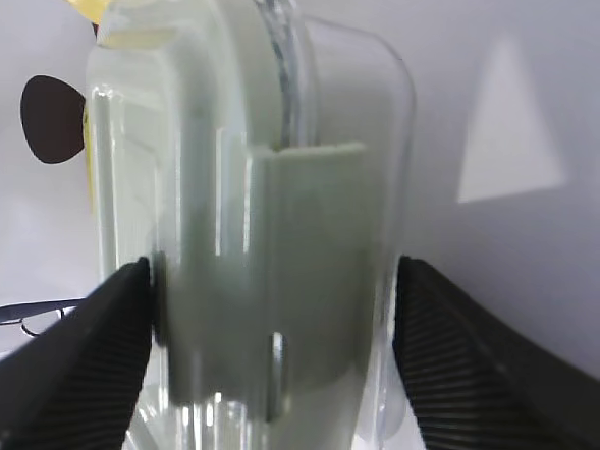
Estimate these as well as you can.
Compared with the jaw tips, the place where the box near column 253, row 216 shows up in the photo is higher.
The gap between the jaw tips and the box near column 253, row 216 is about 4.3 cm.
